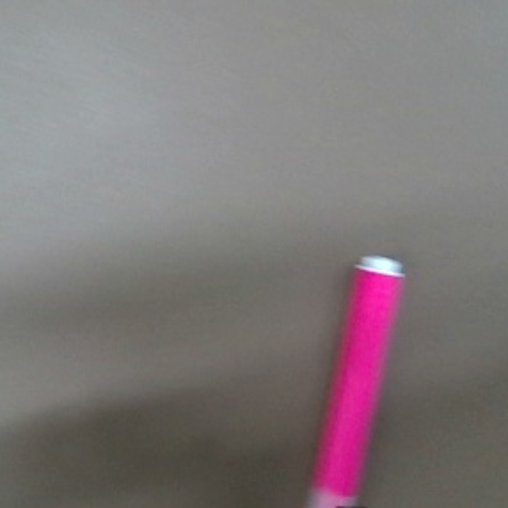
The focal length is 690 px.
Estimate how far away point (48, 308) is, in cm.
26.7
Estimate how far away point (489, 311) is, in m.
0.291
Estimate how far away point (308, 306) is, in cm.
28.0
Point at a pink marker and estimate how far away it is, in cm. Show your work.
Position in the image: (366, 396)
Edges: (326, 413), (371, 423)
Span in the image = √((371 - 326)² + (423 - 413)²) = 46 px
Physical span ≈ 1.9 cm
Depth = focal length · physical span / span in the image = 690 · 1.9 / 46 = 28.5 cm
